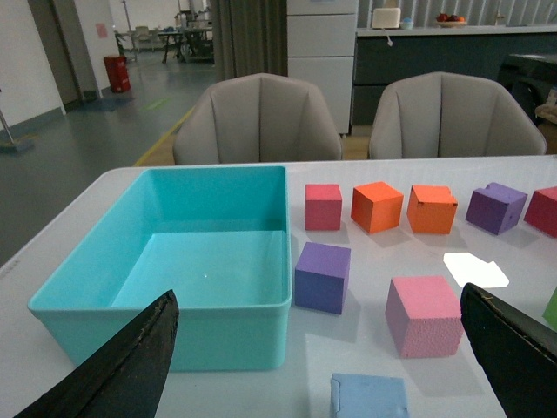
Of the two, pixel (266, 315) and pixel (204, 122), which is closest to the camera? Pixel (266, 315)
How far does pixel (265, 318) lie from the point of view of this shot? 0.31 metres
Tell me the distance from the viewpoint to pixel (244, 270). 0.50 metres
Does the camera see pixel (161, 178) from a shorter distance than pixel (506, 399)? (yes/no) No
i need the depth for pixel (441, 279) 0.38 metres
